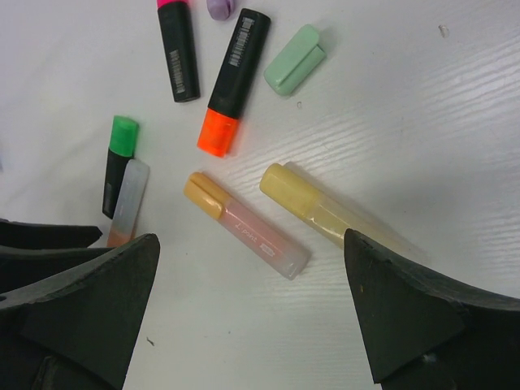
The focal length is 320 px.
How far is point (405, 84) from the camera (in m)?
0.185
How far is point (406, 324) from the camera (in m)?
0.084
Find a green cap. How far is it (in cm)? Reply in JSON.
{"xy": [125, 129], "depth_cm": 29.3}
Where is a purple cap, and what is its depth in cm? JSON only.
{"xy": [223, 14], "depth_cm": 22.9}
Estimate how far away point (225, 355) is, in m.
0.288
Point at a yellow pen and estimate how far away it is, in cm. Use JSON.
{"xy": [298, 197], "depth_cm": 21.1}
